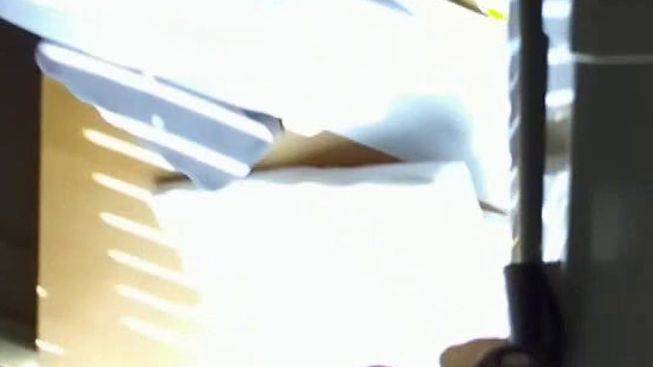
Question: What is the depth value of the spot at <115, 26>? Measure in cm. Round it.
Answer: Roughly 39 centimeters.

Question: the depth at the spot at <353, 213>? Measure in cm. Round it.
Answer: Roughly 43 centimeters.

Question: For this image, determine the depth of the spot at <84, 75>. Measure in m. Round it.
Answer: That's 0.42 meters.

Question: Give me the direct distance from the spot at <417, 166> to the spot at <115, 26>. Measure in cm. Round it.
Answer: Somewhere around 14 centimeters.

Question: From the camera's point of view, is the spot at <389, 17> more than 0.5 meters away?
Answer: no

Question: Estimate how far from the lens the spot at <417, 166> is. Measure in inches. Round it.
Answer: Maybe 16 inches.

